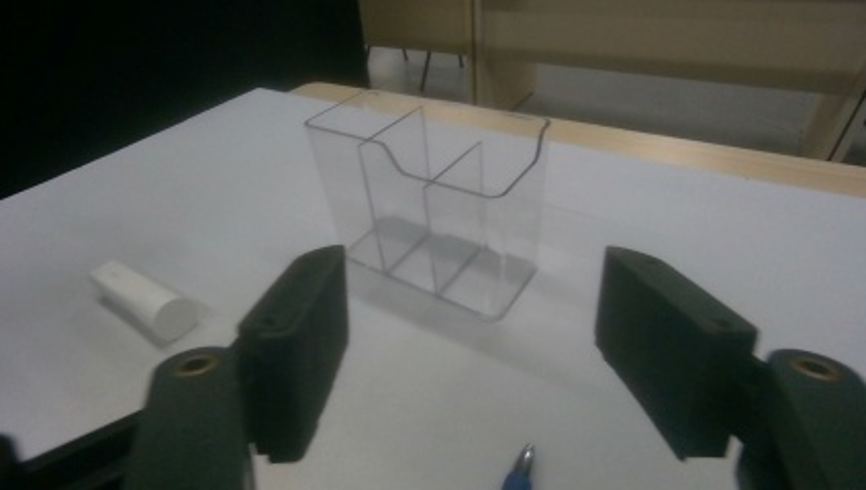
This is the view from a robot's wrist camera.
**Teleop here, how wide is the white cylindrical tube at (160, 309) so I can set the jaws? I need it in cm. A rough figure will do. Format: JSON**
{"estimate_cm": 2}

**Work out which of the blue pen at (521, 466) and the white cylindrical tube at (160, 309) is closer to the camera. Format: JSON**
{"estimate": "blue pen"}

